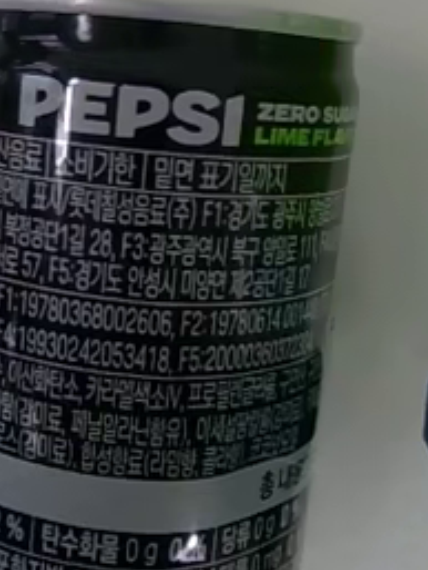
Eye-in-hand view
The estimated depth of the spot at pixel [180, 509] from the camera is 9.9 centimetres.
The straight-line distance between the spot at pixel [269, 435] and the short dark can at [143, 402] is 1.7 centimetres.
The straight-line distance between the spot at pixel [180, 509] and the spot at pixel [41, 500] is 1.5 centimetres.
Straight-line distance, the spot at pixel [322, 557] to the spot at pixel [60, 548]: 7.4 centimetres.
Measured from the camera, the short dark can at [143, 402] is 9.5 centimetres away.
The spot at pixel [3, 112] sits 9.1 centimetres from the camera.
